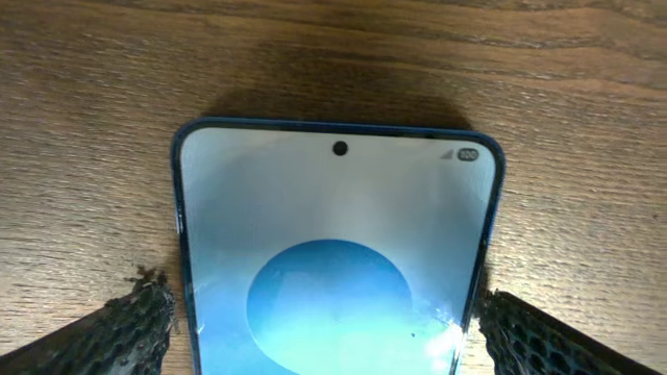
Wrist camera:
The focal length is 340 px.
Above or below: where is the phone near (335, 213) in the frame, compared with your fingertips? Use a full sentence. In the frame, the phone near (335, 213) is above the fingertips.
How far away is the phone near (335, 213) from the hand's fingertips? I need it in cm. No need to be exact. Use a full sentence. Distance from the claw tips to the phone near (335, 213) is estimated at 3 cm.
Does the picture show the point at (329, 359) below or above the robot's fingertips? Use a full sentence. The point at (329, 359) appears below the robot's fingertips in the picture.
